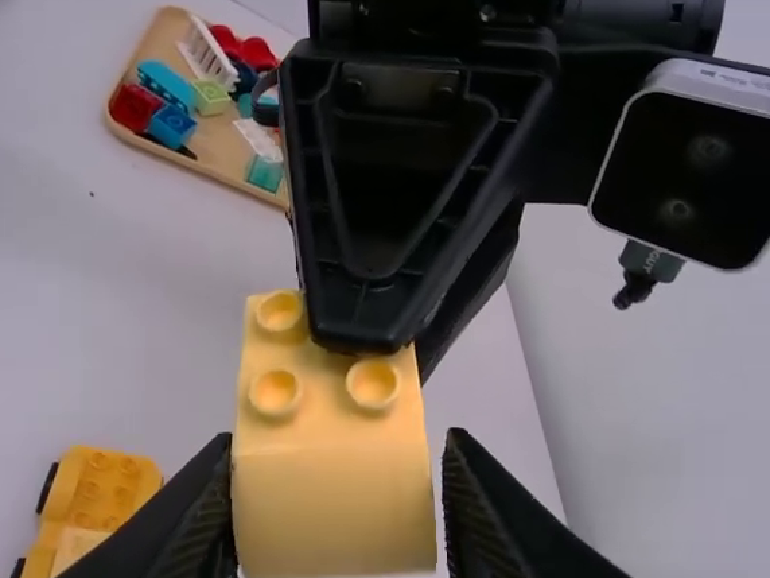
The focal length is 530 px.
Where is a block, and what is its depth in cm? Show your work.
Position in the image: (331, 476)
Edges: (233, 438), (424, 428)
Apparent span = √((424 − 233)² + (438 − 428)²) = 191 px
Physical span ≈ 3.1 cm
Depth = focal length × physical span / apparent span = 530 × 3.1 / 191 = 8.6 cm
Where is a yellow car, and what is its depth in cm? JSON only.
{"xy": [94, 489], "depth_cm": 28.8}
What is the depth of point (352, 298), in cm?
9.2
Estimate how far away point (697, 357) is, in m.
0.467
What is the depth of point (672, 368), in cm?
48.3
